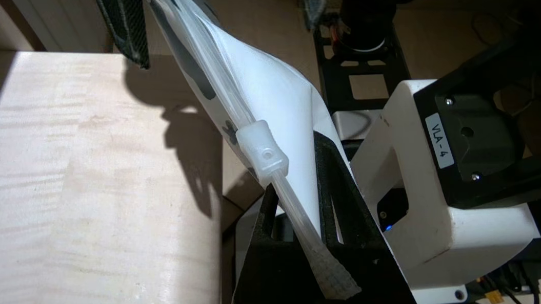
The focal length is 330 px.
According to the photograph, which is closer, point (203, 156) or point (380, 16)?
point (203, 156)

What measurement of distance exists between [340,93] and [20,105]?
0.41 meters

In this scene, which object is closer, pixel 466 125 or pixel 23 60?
pixel 466 125

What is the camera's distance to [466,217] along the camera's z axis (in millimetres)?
207

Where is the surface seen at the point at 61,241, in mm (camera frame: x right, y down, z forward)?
(-165, 71, 265)

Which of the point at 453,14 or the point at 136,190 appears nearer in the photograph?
the point at 136,190

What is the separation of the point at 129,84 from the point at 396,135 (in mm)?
262

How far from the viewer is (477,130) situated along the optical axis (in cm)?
21.7

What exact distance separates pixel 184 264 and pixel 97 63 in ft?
0.75

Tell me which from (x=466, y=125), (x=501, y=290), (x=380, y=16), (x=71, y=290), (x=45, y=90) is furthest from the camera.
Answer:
(x=380, y=16)

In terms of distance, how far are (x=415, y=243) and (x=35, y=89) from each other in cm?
37.3

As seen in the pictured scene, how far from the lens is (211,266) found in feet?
0.91

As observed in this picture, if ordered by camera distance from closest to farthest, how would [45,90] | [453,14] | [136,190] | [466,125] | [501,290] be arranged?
[466,125]
[136,190]
[45,90]
[501,290]
[453,14]

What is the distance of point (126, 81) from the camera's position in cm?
34.1

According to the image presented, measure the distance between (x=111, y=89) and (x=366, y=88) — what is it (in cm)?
38.2

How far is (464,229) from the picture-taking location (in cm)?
20.7

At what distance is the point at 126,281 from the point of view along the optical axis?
0.26 meters

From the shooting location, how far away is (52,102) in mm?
322

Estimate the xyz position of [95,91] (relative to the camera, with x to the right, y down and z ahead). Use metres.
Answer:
(-0.173, -0.060, 0.332)

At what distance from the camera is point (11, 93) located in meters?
0.32

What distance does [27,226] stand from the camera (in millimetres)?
268

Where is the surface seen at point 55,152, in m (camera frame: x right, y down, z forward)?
(-0.191, 0.000, 0.299)

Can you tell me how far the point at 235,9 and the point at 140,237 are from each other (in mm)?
1376
